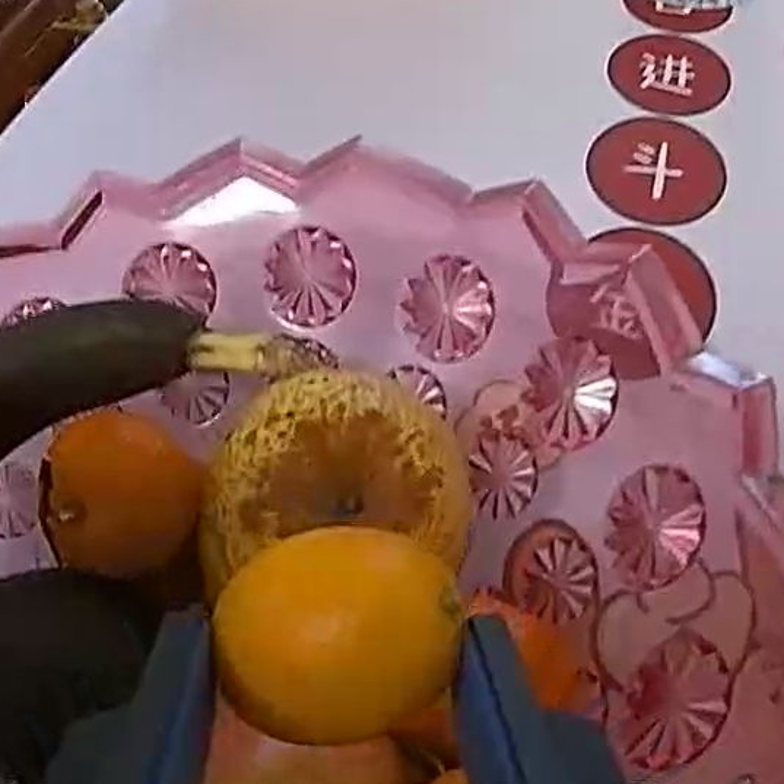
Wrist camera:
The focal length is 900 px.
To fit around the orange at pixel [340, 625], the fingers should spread 1.3 inches.
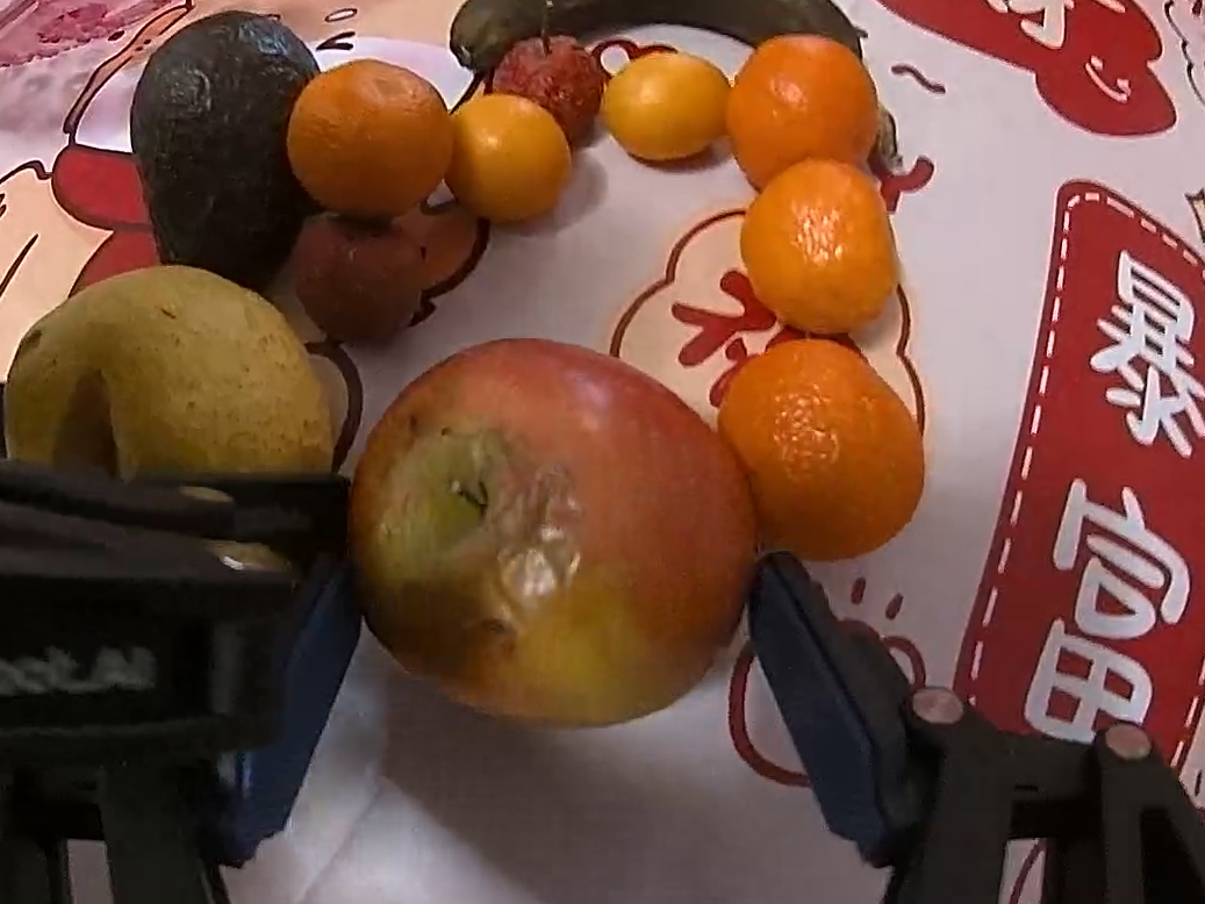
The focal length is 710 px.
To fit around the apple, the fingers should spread 2.4 inches.
